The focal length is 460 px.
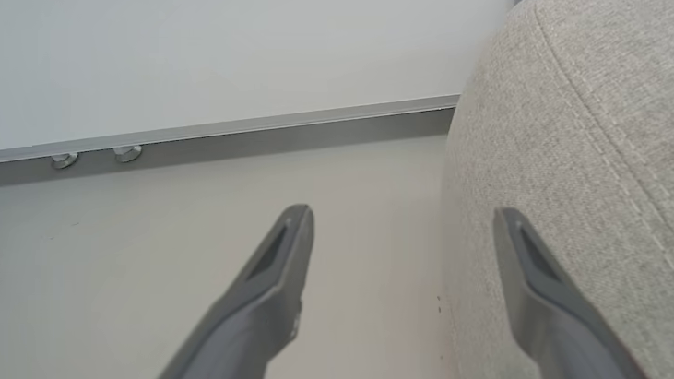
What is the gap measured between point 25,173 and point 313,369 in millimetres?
576

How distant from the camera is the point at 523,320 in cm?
8.2

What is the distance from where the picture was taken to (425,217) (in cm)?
53.5

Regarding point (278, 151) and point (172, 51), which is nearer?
point (172, 51)

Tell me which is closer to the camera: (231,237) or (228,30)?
(228,30)

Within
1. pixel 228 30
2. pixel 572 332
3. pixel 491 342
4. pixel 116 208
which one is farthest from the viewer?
pixel 116 208

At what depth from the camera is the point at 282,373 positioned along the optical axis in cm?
44.4

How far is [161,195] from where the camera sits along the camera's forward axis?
643 millimetres

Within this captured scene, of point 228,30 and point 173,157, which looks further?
point 173,157

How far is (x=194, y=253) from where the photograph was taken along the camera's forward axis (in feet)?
1.85

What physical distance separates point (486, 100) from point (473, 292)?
0.09m

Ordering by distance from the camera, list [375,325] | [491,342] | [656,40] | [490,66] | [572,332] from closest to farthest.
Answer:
[572,332] → [656,40] → [491,342] → [490,66] → [375,325]

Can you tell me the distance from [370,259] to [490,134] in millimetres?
329

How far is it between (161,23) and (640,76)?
0.49 metres

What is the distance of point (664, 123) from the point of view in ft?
0.42

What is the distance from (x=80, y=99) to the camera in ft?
1.91

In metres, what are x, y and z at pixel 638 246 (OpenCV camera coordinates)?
(0.083, 0.016, 0.117)

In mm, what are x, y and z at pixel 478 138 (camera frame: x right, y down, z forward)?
(68, -24, 213)

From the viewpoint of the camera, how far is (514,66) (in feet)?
0.65

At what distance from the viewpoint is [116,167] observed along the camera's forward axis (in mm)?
705

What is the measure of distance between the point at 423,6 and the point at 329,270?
309 millimetres

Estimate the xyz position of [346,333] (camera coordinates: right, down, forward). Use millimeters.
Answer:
(10, 144, 458)

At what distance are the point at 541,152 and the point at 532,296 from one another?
99 mm
